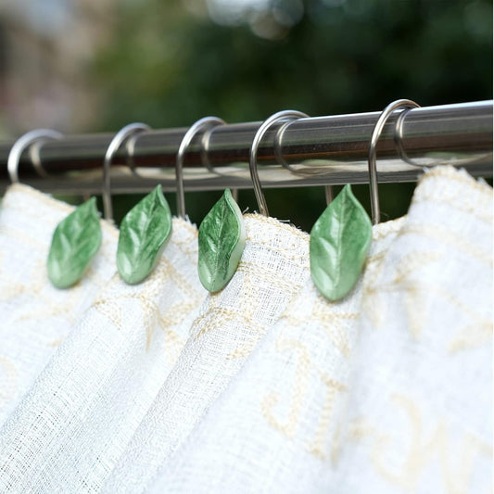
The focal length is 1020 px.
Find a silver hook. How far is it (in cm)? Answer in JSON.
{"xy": [373, 152], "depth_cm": 37.8}
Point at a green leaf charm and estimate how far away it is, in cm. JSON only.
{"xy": [339, 246], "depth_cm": 36.6}
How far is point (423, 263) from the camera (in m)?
0.341
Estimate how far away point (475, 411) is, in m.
0.330
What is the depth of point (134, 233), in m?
0.426
